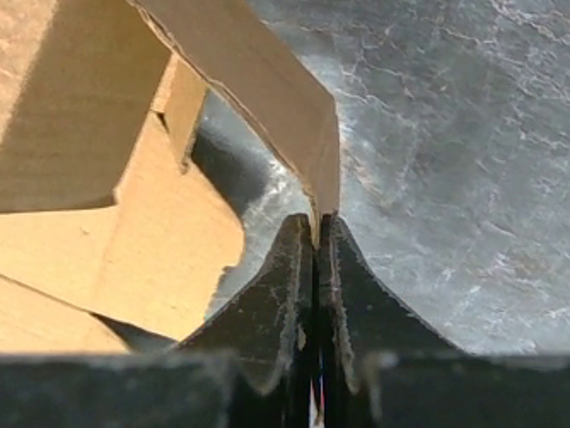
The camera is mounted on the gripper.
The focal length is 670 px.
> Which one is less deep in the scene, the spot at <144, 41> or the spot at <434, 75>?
the spot at <144, 41>
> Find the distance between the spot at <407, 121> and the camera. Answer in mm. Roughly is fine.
217 millimeters
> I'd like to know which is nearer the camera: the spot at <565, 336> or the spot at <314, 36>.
the spot at <314, 36>
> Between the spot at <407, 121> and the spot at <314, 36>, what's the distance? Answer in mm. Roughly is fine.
41 millimeters
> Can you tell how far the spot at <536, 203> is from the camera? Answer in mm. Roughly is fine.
225 millimeters
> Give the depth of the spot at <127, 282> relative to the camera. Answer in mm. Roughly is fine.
253 millimeters
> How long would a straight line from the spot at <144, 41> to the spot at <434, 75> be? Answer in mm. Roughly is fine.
103 millimeters
